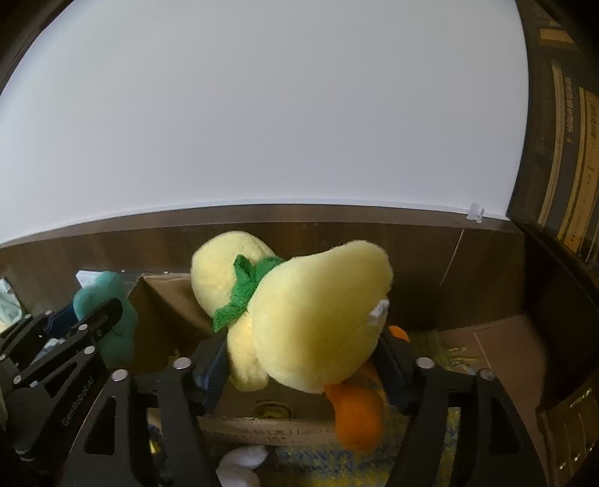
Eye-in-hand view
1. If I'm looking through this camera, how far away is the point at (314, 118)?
That's 20.7 centimetres.
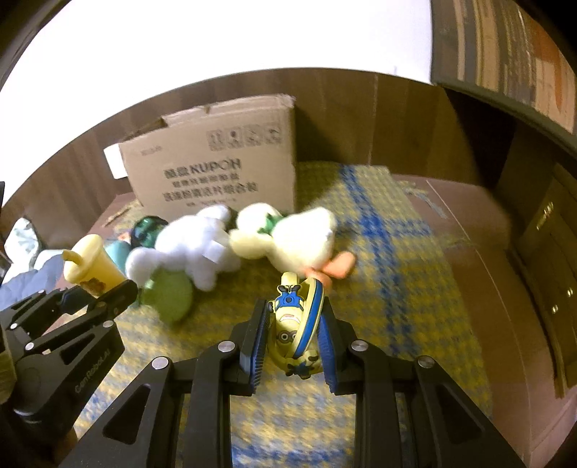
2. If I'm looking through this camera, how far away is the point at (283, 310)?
That's 10.7 centimetres.
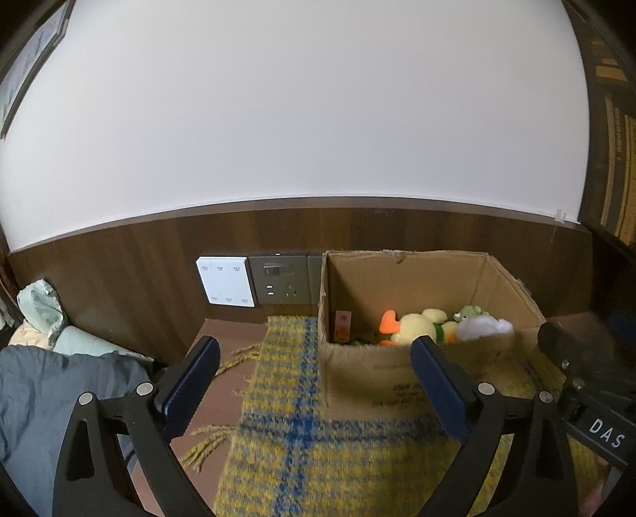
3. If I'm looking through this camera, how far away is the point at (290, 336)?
That's 38.4 centimetres.
